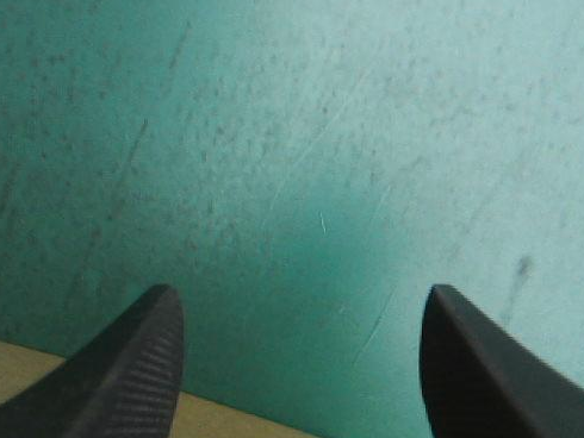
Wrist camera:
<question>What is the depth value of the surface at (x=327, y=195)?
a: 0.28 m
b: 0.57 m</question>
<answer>a</answer>
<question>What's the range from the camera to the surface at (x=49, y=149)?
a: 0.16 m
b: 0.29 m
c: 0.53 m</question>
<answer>b</answer>
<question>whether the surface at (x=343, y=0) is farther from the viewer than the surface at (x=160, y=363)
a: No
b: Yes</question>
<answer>b</answer>
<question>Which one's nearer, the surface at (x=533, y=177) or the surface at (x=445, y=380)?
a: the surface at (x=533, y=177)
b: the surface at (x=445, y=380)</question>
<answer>b</answer>
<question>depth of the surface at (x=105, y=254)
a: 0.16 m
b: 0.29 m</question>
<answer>b</answer>
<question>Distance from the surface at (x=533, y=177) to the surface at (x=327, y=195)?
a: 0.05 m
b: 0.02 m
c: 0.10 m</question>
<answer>c</answer>
